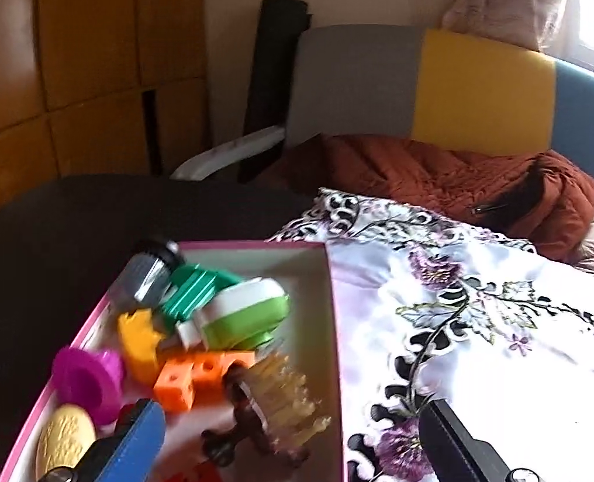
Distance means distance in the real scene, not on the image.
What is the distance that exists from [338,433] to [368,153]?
699 mm

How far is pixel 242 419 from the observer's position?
0.150 meters

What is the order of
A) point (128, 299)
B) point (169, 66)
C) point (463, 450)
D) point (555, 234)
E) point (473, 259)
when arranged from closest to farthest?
point (463, 450)
point (128, 299)
point (473, 259)
point (555, 234)
point (169, 66)

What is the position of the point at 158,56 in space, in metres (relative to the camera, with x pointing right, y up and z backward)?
(-0.485, 0.691, -1.115)

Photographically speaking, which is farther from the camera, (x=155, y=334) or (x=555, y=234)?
(x=555, y=234)

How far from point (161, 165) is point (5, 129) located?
643mm

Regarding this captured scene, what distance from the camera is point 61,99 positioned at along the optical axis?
806mm

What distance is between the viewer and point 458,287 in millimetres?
333

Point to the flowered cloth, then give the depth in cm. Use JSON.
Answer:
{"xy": [557, 361], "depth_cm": 24.3}

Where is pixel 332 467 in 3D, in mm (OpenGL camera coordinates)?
(20, -123, -168)

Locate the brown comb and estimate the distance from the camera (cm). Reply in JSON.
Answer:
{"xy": [270, 414], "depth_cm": 14.8}

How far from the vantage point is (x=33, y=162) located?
0.770 metres

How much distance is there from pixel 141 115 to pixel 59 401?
3.777 ft

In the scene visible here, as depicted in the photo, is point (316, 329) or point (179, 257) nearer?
point (316, 329)

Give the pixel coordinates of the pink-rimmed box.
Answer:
(336, 420)

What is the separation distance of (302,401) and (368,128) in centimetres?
90.5

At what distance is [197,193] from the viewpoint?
1.825 feet

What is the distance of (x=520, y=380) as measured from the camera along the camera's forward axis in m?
0.227

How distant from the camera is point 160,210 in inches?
19.80

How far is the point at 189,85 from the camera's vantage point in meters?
1.305
